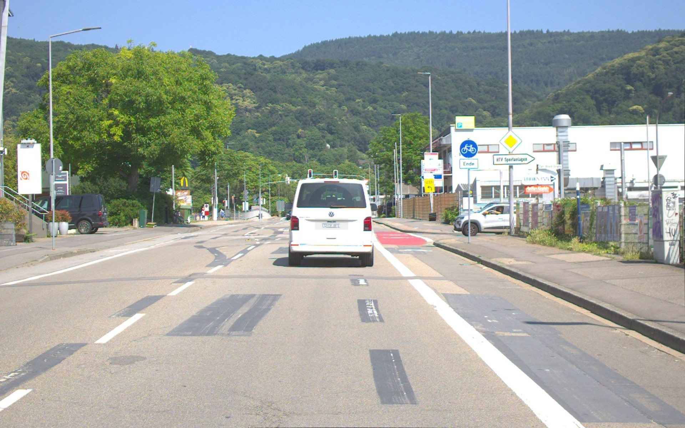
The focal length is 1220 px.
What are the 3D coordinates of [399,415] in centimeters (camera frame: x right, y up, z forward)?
(42, -148, 884)

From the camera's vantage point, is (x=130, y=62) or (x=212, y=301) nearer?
(x=212, y=301)

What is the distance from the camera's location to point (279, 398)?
9.49m

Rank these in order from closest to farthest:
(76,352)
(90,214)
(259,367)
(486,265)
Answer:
(259,367), (76,352), (486,265), (90,214)

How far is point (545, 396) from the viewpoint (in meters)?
9.75

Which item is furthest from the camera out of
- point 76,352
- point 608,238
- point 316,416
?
point 608,238

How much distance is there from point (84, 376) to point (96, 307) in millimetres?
6596

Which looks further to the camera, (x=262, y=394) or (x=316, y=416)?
(x=262, y=394)

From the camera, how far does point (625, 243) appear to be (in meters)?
28.8

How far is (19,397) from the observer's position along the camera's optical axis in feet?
31.1

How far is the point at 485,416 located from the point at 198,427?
2025 millimetres

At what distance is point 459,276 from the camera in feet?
80.0

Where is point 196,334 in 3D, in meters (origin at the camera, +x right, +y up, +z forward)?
(-1.65, -1.42, 13.99)

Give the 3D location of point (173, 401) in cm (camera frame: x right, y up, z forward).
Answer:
(-127, -146, 935)

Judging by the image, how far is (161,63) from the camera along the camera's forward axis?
74.9m

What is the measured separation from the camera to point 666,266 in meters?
22.8

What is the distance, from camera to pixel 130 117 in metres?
73.4

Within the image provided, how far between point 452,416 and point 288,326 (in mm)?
6025

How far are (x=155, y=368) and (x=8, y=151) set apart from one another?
5100 centimetres

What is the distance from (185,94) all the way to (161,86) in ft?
6.49

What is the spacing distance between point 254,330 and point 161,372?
3208 mm

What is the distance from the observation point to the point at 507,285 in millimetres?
22308

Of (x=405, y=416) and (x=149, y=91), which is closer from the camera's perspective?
(x=405, y=416)
